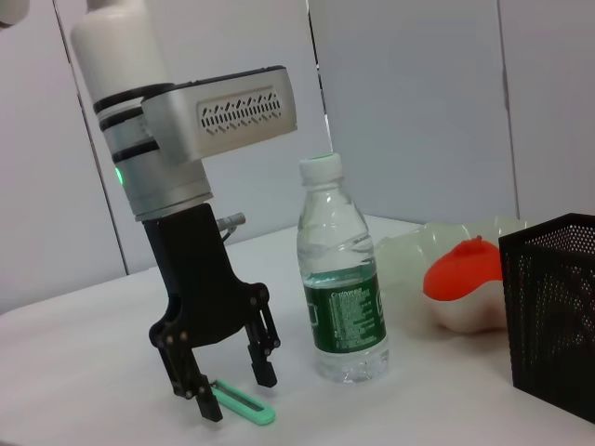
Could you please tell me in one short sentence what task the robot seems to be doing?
The robot arm seems to be picking up or putting down a small green object on the white table.

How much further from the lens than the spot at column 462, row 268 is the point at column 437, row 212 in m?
Around 0.354 m, I think.

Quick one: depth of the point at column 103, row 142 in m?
Looks like 0.863 m.

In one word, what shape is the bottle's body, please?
Cylindrical

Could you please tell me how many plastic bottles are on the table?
One bottle

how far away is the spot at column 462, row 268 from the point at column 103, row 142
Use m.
About 0.606 m, straight-line.

